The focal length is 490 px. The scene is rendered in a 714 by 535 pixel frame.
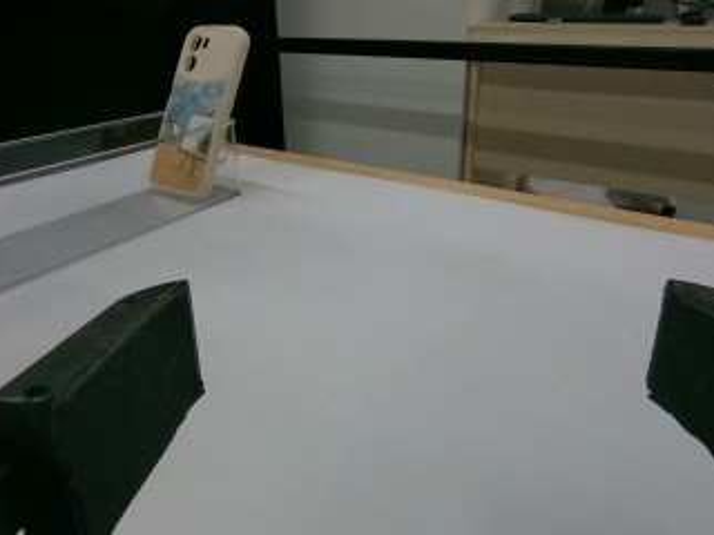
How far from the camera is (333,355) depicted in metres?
0.264

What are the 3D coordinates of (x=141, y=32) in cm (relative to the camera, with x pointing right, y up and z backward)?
(-56.7, 62.3, -130.3)

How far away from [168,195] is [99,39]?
3.321 ft

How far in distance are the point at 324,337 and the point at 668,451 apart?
17.5 cm

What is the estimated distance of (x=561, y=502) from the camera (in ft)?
0.588

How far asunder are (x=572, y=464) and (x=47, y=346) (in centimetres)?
27.8

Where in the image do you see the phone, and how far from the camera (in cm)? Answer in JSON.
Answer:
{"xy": [201, 105], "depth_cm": 46.4}

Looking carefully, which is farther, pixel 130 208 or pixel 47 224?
pixel 130 208

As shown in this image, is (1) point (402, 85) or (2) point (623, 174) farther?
(1) point (402, 85)

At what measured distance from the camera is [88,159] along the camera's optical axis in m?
0.366

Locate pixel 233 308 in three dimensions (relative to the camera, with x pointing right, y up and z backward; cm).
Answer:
(-7.8, -2.6, -31.0)

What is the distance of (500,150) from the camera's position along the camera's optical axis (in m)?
1.511

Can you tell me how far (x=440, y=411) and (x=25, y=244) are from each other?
0.323m

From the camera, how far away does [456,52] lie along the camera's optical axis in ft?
3.711

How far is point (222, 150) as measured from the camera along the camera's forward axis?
47.2 centimetres

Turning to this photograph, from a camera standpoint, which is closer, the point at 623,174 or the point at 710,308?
the point at 710,308

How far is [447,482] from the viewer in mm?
191

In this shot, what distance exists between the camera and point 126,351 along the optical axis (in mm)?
72
